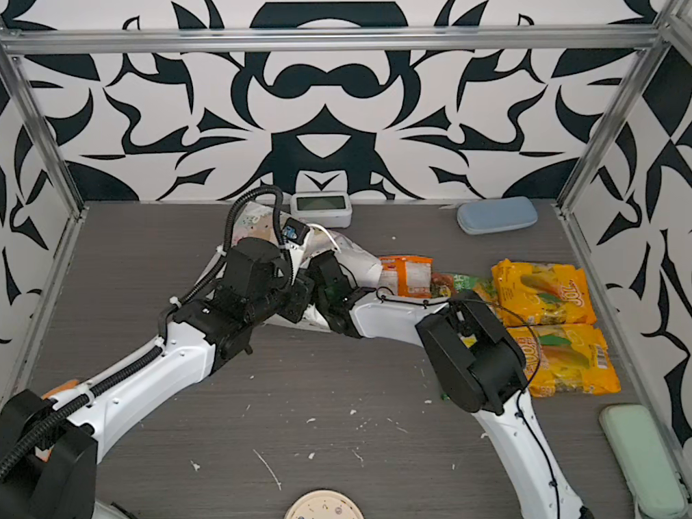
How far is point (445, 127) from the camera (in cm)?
113.3
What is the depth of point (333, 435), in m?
0.889
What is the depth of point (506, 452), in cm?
65.0
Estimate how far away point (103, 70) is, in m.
1.022
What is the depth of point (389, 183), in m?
1.248
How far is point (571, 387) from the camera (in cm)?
88.3
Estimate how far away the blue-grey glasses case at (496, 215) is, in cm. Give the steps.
Real size ≈ 18.6 cm
Edge pixels: (456, 218), (537, 212)
Size in the image = √((537 − 456)² + (218 − 212)²) = 81 px
Focal length ≈ 520 px
Distance from the camera = focal length × real size ÷ size in the image = 520 × 18.6 ÷ 81 = 119.4 cm
